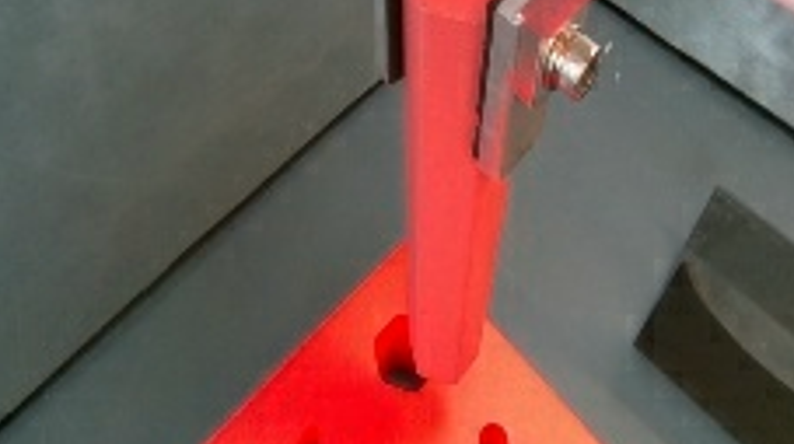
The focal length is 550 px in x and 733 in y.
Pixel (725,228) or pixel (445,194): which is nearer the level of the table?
Pixel (725,228).

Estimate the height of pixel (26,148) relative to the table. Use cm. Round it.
8 centimetres.

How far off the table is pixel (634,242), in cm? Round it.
0 centimetres.

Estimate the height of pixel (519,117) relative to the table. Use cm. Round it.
23 centimetres.

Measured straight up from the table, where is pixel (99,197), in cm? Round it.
5 centimetres.

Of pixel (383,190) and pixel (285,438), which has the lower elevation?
Pixel (383,190).

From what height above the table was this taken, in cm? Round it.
31 centimetres.

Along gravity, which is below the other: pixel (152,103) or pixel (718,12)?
Pixel (718,12).

